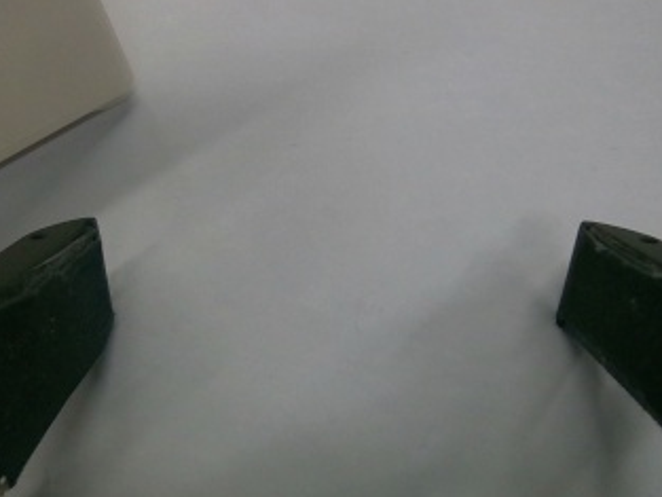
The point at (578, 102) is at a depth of 4.9 inches.
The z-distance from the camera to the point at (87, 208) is 4.0 inches.
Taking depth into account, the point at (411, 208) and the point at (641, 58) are 3.4 inches apart.
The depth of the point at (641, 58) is 5.3 inches.
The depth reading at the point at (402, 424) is 3.5 inches.
